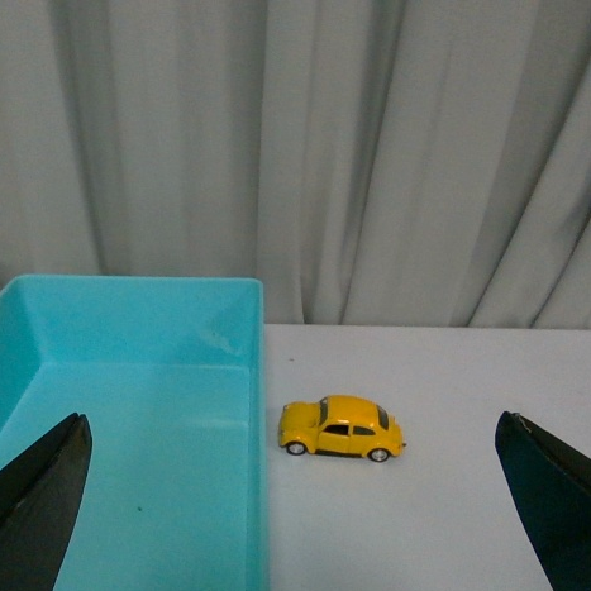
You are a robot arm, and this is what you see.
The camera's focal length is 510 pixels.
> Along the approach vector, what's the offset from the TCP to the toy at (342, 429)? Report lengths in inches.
About 8.6in.
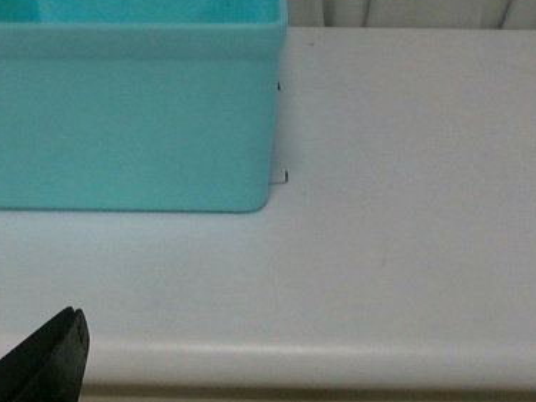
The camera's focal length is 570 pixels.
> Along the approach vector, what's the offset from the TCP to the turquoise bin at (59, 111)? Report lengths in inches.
About 7.8in.
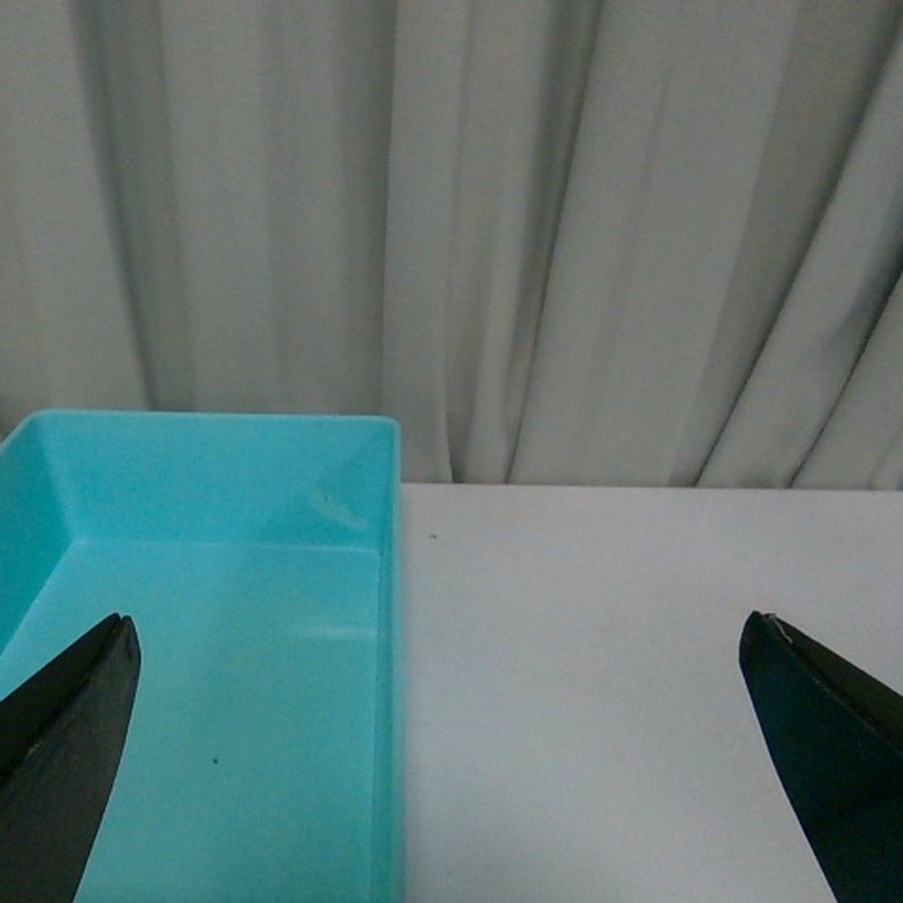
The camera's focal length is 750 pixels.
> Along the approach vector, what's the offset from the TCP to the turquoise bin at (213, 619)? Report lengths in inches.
About 10.4in.
